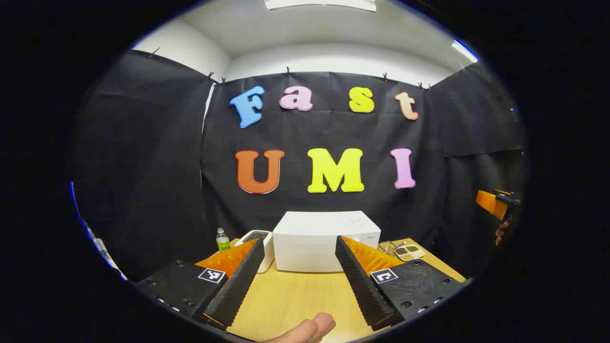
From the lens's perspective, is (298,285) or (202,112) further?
(202,112)

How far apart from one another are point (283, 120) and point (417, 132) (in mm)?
953

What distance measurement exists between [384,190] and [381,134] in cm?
41.4

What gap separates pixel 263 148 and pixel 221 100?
1.931ft

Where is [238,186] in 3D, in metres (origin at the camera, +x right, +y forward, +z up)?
(-0.397, 0.886, -0.090)

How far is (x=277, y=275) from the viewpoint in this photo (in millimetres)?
502

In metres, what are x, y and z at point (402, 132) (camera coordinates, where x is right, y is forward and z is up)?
(0.691, 0.849, 0.321)

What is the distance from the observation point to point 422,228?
765 mm

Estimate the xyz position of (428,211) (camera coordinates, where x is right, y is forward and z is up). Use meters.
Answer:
(0.896, 0.768, -0.305)

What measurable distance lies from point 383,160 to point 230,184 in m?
0.976

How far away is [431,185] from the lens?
775 millimetres

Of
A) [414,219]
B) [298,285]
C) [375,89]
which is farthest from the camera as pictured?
[375,89]

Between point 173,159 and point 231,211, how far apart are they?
1.692 ft

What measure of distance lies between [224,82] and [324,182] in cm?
120.6

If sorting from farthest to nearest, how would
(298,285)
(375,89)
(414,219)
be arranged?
(375,89), (414,219), (298,285)

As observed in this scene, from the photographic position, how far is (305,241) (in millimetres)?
473

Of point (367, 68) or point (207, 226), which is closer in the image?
point (207, 226)

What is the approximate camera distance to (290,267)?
48.1 cm

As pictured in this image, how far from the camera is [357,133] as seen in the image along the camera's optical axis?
900mm

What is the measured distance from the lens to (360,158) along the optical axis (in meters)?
0.887

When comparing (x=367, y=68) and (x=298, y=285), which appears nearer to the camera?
(x=298, y=285)

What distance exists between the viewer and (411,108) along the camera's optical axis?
0.831 m

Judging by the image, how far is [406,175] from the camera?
82.4 centimetres
